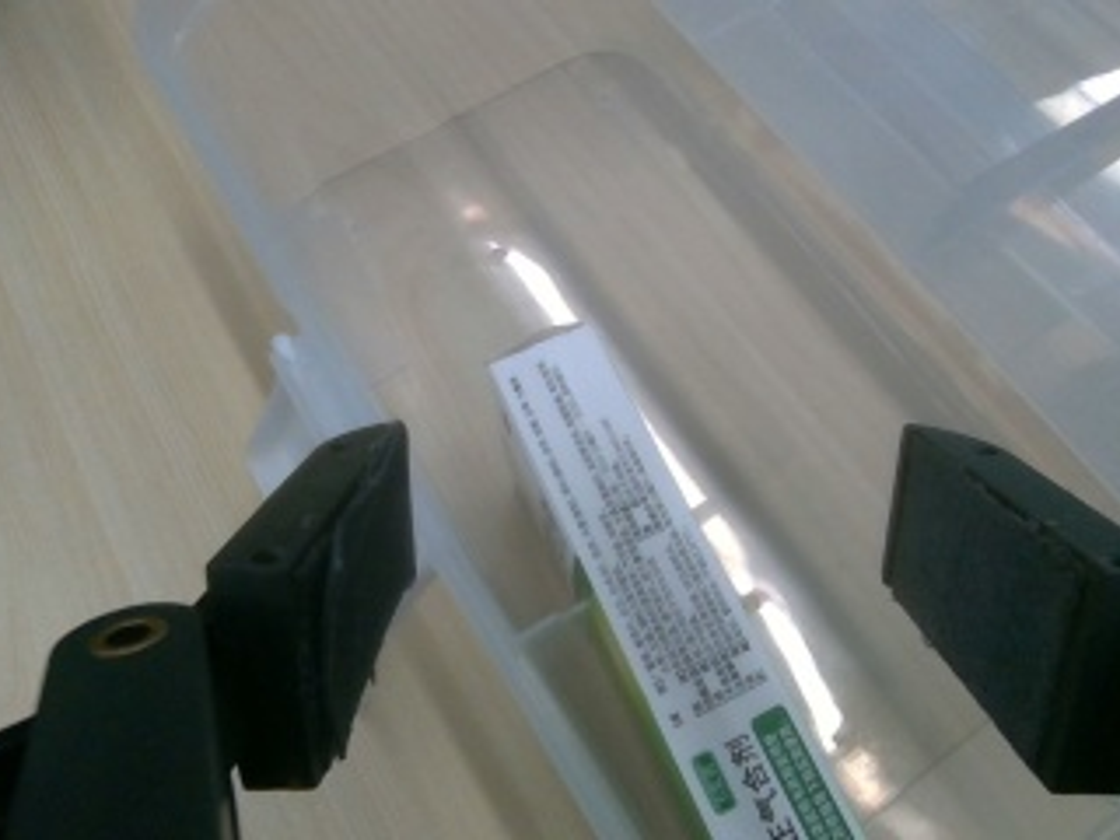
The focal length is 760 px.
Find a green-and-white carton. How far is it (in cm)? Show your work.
Location: (663, 579)
Edge pixels: (614, 630), (727, 575)
Apparent size = sqrt((727 - 614)^2 + (630 - 575)^2) = 126 px
True size ≈ 2.8 cm
Depth = focal length * true size / apparent size = 760 * 2.8 / 126 = 16.9 cm
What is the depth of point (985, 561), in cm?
8.2
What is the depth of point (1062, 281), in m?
0.295
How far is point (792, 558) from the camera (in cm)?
26.1
